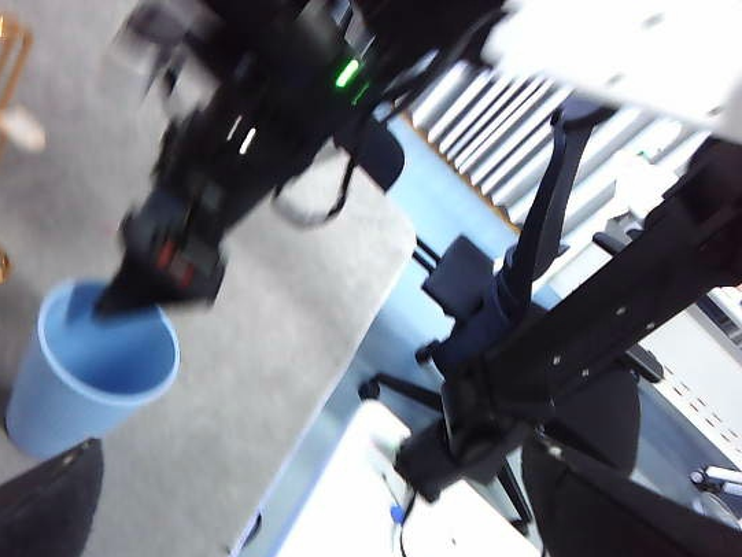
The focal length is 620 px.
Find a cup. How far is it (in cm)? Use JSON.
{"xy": [89, 372], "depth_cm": 41.8}
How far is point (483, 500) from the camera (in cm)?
67.0
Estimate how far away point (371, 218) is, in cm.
87.1
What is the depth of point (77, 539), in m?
0.118
